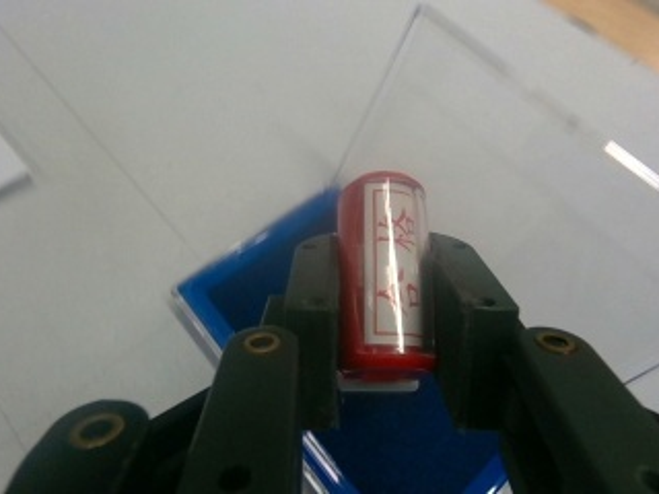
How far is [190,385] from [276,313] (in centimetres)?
11.2

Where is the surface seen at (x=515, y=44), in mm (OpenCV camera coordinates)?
(122, -133, 289)

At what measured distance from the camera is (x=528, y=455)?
0.067 meters

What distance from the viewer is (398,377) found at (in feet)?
0.297

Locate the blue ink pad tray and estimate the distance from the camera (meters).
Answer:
[246, 280], 0.183 meters

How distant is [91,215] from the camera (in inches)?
8.28

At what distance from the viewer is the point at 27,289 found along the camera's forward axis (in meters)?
0.192

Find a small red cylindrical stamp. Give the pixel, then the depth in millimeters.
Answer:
[384, 270], 94 millimeters

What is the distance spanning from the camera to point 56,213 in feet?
0.687

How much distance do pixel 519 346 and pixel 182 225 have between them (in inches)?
6.86

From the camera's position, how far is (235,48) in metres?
0.269

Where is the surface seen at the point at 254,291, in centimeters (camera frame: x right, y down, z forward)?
(-3.0, 1.8, 18.1)

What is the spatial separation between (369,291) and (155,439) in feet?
0.156

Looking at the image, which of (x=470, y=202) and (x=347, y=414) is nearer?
(x=347, y=414)

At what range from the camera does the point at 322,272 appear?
0.294 ft

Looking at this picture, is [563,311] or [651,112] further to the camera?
[651,112]

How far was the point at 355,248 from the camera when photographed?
0.097m

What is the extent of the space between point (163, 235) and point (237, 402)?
0.164 metres

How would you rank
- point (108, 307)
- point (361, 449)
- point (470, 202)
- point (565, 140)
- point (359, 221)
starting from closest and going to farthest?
1. point (359, 221)
2. point (361, 449)
3. point (108, 307)
4. point (470, 202)
5. point (565, 140)
